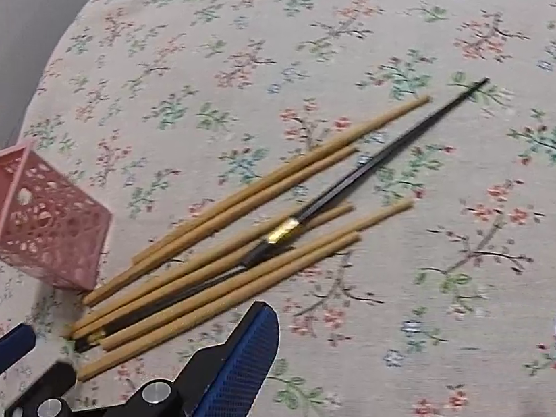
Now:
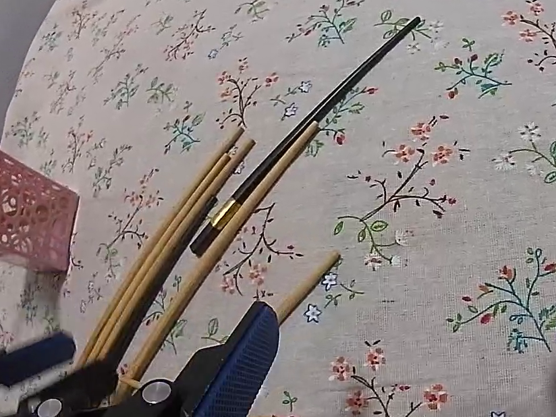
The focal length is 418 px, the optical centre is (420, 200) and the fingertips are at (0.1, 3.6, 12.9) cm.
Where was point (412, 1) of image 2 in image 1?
[482, 66]
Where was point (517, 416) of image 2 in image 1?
out of view
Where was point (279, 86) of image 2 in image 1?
[351, 133]
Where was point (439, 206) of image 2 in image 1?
[518, 264]
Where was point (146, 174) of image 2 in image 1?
[197, 203]
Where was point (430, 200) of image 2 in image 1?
[509, 257]
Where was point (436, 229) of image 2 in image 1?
[515, 284]
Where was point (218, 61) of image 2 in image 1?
[280, 96]
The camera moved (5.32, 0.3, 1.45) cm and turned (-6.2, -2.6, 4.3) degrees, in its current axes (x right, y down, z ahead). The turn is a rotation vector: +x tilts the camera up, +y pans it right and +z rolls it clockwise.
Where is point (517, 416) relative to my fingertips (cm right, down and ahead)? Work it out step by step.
In image 1: out of view, so can't triangulate
Depth by eye ≈ 15.7 cm
Right of the camera ≈ 4.1 cm
Down from the camera ≈ 9.2 cm
Offset = (right, down, depth) - fingertips = (4.1, 9.2, 15.7) - (0.1, 3.6, 12.9) = (4.0, 5.6, 2.8) cm
If I closed now, would that point be between the fingertips? no
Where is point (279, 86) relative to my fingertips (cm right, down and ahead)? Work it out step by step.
In image 1: (351, 133)
Lens distortion: too large to triangulate
Depth by eye ≈ 25.0 cm
Right of the camera ≈ -9.1 cm
Down from the camera ≈ -7.3 cm
Offset = (right, down, depth) - fingertips = (-9.1, -7.3, 25.0) - (0.1, 3.6, 12.9) = (-9.2, -10.9, 12.1) cm
If I closed now, would that point be between the fingertips? no
